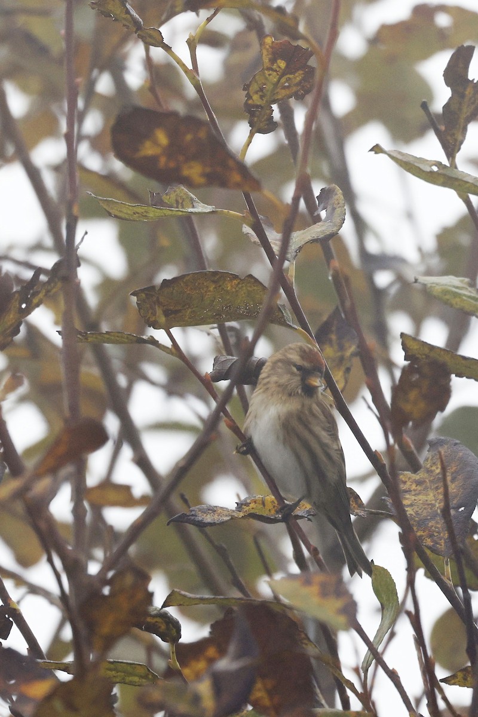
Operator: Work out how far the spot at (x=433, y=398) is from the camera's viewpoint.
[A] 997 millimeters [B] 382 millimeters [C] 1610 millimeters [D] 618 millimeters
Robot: D
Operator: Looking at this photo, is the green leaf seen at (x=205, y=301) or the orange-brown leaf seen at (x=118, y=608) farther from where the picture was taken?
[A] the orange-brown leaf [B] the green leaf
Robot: B
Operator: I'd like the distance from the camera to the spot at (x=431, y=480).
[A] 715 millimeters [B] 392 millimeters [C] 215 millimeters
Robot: A
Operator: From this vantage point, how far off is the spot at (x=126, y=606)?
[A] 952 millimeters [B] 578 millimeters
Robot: B
